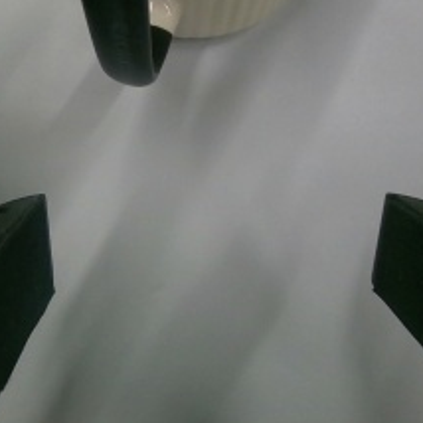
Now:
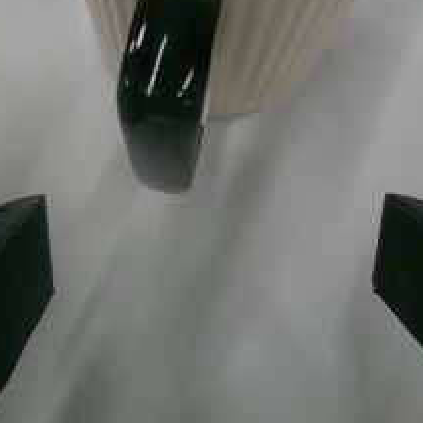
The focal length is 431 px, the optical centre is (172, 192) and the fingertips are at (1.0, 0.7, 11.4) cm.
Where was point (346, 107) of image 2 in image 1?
[318, 43]
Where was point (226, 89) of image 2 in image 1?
[194, 9]
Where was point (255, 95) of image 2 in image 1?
[225, 20]
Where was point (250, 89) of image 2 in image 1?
[218, 12]
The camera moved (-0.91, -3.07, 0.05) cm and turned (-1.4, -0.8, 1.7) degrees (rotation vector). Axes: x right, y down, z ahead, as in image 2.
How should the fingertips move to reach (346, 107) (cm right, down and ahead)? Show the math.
Same point in image 1: (318, 43)
Lens distortion: small
Without the rotation = (318, 43) rotated by (1.4, 0.8, -1.7) degrees = (321, 26)
Parallax in y = 26 - 107 = -81 px
Pixels from centre = 26 - 192 = -166 px
Depth = (focal length · move down - pixels from centre · move ahead) / parallax = (431 · (-3.07) - (-166) · 0.05) / (-81) = (-1323.17 - (-8.3)) / (-81) = -1314.87 / (-81) = 16.2 cm
Right of the camera = (x - centre x) · depth / focal length = (346 - 172) · 16.2 / 431 = 6.5 cm
Down from the camera = (y - centre y) · depth / focal length = (107 - 192) · 16.2 / 431 = -3.2 cm
From the fingertips = (right, down, depth) - fingertips = (6.5, -3.2, 16.2) - (1.0, 0.7, 11.4) = (5.5, -3.9, 4.8) cm
Between the fingers? no
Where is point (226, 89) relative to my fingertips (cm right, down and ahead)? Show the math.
Same point in image 1: (194, 9)
Lens distortion: small
Without the rotation = (194, 9) rotated by (1.4, 0.8, -1.7) degrees = (195, -4)
Parallax in y = -4 - 89 = -93 px
Pixels from centre = -4 - 192 = -196 px
Depth = (focal length · move down - pixels from centre · move ahead) / parallax = (431 · (-3.07) - (-196) · 0.05) / (-93) = (-1323.17 - (-9.8)) / (-93) = -1313.37 / (-93) = 14.1 cm
Right of the camera = (x - centre x) · depth / focal length = (226 - 172) · 14.1 / 431 = 1.8 cm
Down from the camera = (y - centre y) · depth / focal length = (89 - 192) · 14.1 / 431 = -3.4 cm
From the fingertips = (right, down, depth) - fingertips = (1.8, -3.4, 14.1) - (1.0, 0.7, 11.4) = (0.8, -4.1, 2.7) cm
Between the fingers? no
